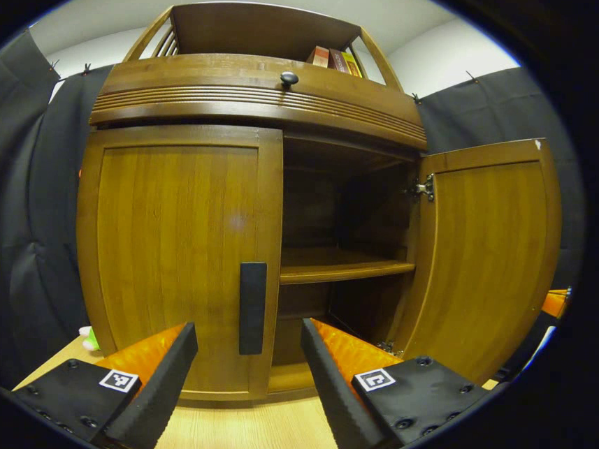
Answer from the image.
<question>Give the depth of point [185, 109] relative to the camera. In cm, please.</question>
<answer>Roughly 22.1 cm.</answer>
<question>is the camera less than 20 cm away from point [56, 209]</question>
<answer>No.</answer>
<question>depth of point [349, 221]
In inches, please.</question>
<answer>Roughly 24.5 in.</answer>
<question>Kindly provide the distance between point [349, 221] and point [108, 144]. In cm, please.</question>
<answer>Roughly 58.7 cm.</answer>
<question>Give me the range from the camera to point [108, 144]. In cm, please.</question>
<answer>Roughly 19.7 cm.</answer>
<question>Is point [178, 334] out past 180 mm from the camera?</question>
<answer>No.</answer>
